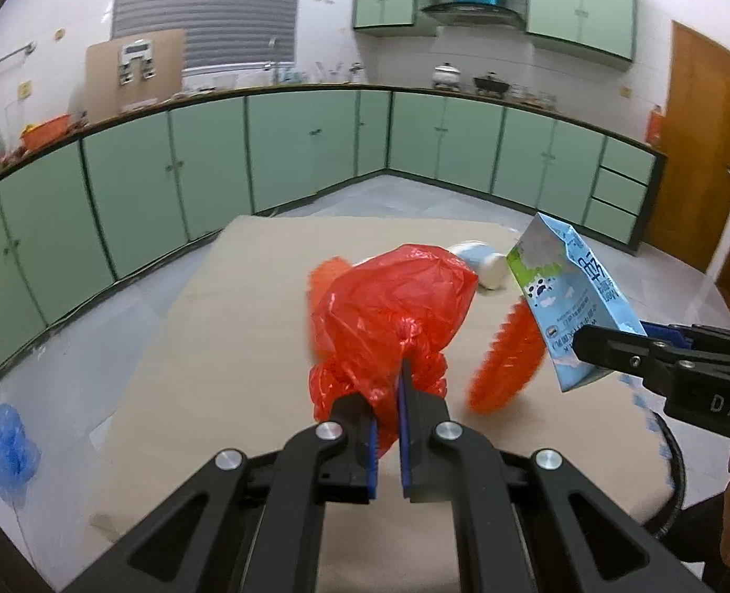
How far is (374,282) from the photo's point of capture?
0.447 feet

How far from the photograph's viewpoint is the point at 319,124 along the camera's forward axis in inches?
72.33

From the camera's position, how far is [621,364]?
0.334 ft

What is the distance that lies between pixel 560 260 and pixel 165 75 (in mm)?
1827

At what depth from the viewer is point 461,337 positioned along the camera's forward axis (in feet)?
1.143

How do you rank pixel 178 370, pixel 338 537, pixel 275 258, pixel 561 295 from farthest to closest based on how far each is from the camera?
pixel 275 258 > pixel 178 370 > pixel 338 537 > pixel 561 295

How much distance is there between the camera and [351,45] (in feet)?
7.542

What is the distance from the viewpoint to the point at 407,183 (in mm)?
2473

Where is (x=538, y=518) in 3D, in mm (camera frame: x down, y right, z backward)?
(51, 38, -52)

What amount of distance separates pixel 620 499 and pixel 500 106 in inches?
92.40

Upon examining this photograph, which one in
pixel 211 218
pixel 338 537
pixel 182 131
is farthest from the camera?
pixel 211 218

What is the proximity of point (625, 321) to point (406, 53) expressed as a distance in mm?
3292

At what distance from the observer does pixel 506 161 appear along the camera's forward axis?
6.596 ft

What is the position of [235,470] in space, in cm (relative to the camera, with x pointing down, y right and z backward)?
(4.2, -3.2, -6.5)

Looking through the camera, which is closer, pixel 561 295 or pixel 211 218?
pixel 561 295

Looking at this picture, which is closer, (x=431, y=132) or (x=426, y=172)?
(x=431, y=132)

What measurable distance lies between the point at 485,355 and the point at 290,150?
181.2cm

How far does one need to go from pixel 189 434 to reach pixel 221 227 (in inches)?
62.64

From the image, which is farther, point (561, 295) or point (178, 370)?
point (178, 370)

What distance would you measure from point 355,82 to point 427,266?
3.076 metres

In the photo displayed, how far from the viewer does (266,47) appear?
1.725 metres

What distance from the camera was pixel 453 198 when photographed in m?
2.241

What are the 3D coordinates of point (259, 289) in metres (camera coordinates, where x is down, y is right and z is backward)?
(-0.009, -0.141, -0.413)
